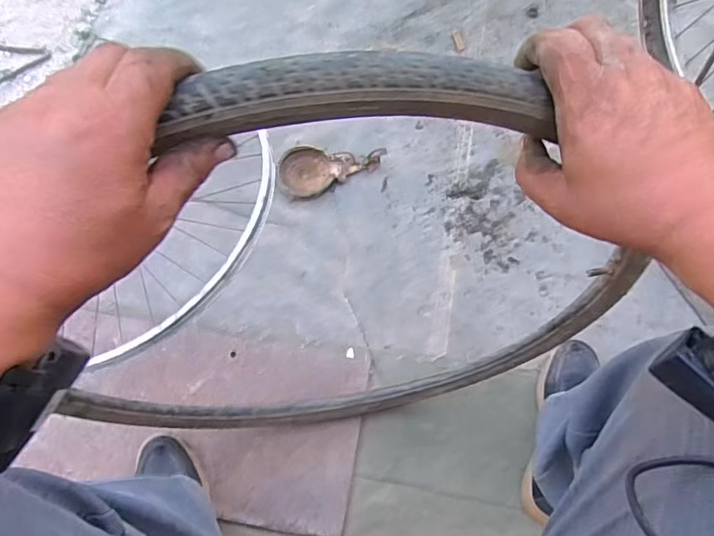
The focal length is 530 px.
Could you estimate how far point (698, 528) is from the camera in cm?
31.4

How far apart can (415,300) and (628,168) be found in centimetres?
62.2

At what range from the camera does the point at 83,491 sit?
0.426 metres

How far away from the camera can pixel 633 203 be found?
0.273 m

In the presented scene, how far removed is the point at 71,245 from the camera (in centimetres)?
22.7

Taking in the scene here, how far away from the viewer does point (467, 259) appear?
0.914 m

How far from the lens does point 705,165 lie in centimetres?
26.4

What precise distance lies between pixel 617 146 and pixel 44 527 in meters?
0.431

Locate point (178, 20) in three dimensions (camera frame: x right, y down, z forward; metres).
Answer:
(-0.373, -0.517, 1.102)

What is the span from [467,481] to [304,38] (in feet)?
2.904

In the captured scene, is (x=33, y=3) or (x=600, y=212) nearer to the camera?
(x=600, y=212)

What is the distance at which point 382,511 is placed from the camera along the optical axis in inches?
30.05

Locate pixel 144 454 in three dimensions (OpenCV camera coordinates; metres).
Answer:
(-0.304, 0.265, 0.750)

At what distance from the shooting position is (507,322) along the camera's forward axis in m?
0.862

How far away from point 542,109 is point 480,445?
61.2 centimetres

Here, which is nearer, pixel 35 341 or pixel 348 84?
pixel 35 341

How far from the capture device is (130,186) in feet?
0.775

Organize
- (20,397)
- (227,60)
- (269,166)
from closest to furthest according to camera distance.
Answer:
(20,397) → (269,166) → (227,60)

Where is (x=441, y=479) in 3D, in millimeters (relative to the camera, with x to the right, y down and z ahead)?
(124, 312, 777)

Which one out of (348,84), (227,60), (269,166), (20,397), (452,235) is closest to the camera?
(20,397)

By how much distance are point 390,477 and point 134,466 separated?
1.250 ft

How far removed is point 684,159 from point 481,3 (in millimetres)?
970

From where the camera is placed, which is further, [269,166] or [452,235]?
[452,235]
